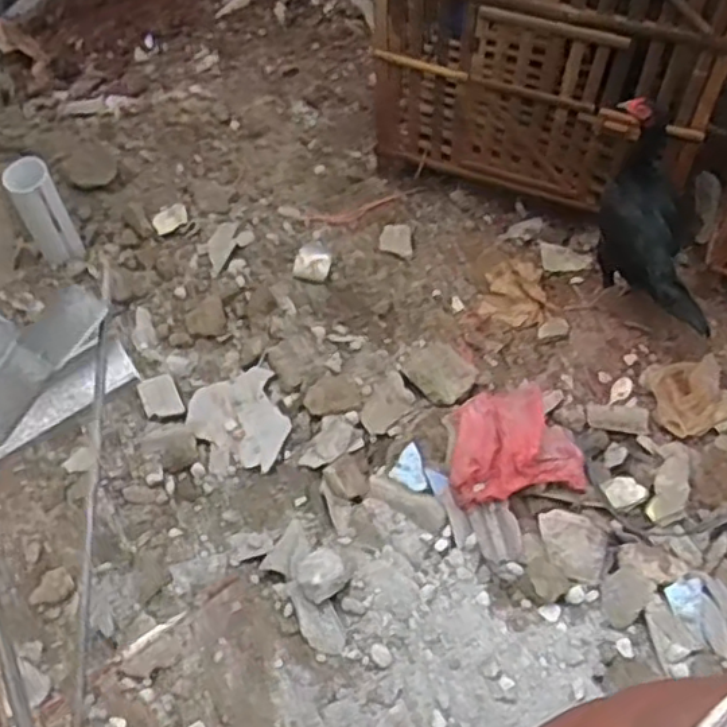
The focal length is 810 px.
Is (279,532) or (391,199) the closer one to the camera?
(279,532)

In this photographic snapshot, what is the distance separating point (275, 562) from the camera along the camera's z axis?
1496 millimetres

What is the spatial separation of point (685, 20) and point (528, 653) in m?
1.15

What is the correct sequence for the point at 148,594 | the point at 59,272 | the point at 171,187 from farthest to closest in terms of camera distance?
the point at 171,187 > the point at 59,272 > the point at 148,594

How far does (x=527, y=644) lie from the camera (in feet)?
4.62

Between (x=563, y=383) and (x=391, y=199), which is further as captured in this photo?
(x=391, y=199)

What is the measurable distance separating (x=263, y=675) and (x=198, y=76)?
1673 millimetres

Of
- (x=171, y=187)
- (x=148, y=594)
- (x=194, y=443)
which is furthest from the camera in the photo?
(x=171, y=187)

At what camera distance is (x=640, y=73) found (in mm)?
1582

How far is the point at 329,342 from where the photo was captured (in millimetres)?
1781

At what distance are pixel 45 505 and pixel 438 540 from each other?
74.8cm

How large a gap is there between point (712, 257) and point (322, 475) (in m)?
0.96

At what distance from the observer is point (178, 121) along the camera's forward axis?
2.16 metres

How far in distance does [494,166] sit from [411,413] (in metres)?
0.62

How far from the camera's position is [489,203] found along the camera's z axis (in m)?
1.98

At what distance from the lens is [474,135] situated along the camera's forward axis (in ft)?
5.89

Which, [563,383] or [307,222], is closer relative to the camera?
[563,383]

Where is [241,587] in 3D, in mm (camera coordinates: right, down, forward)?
(-221, 406, 1474)

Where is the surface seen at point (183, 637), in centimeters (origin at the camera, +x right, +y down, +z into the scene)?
(-31.1, 47.5, 141.1)

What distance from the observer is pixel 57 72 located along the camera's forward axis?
7.782 ft

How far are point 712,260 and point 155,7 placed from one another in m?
1.80

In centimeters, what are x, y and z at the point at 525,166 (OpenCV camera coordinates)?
(36.9, -44.8, 184.2)

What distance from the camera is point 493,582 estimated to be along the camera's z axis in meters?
1.48
